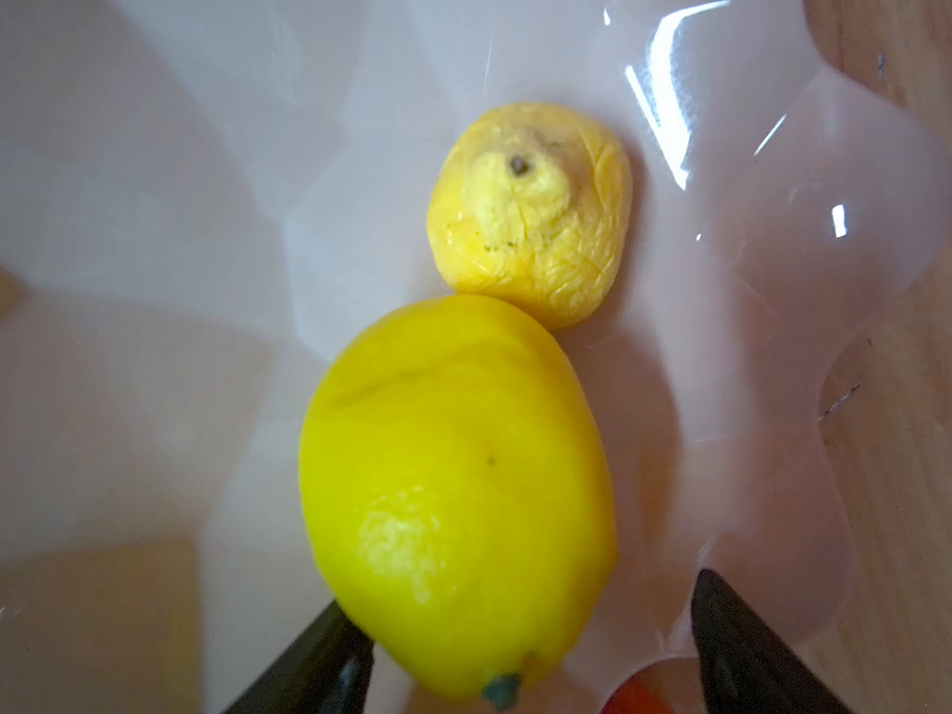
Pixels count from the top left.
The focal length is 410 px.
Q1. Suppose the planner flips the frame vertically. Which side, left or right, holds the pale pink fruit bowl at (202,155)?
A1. left

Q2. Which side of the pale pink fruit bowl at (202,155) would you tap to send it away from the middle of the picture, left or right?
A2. right

